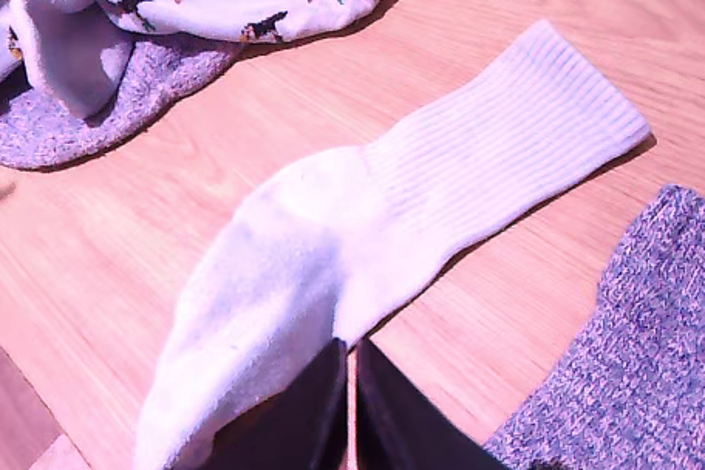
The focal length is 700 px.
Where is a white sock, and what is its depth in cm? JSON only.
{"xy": [351, 231], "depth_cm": 27.4}
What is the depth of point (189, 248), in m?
0.30
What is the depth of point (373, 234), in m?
0.27
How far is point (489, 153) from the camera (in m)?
0.28
